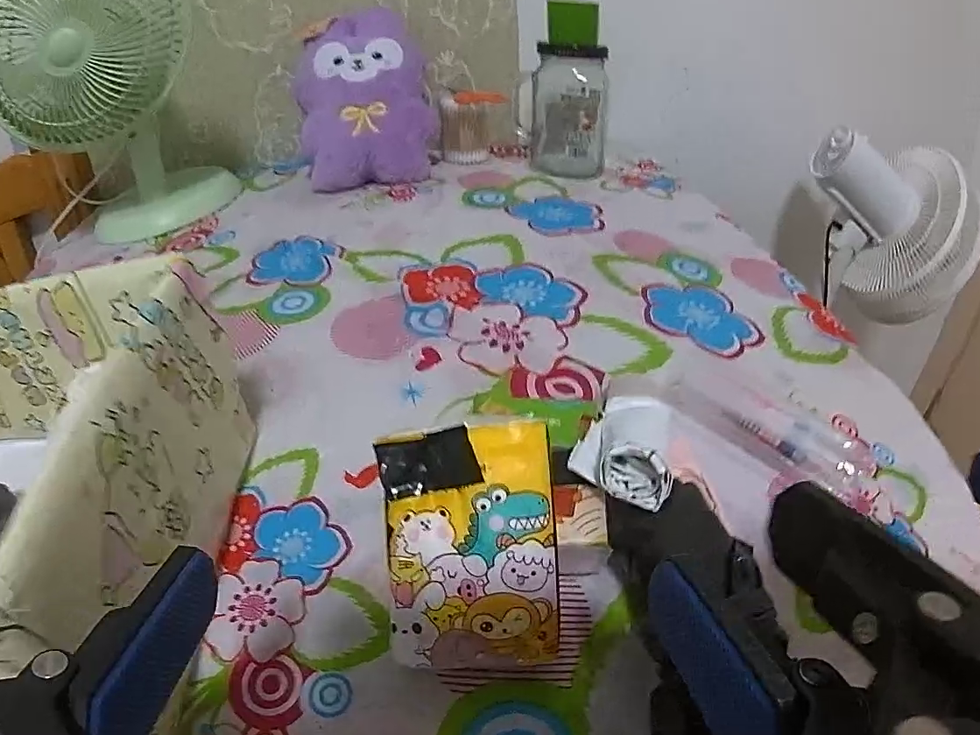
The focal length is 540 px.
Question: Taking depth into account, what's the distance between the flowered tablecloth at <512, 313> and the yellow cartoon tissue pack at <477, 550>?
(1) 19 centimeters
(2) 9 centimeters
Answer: 1

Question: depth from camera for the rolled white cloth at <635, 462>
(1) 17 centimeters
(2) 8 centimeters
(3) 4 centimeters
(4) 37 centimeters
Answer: 1

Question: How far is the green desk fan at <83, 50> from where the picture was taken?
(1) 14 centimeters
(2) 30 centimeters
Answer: 2

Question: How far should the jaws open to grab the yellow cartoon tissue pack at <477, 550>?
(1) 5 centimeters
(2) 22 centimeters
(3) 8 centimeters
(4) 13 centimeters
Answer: 1

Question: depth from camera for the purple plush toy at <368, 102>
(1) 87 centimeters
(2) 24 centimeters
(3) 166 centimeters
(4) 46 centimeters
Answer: 4

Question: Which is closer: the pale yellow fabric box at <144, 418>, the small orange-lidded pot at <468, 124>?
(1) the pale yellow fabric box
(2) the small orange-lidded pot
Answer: 1

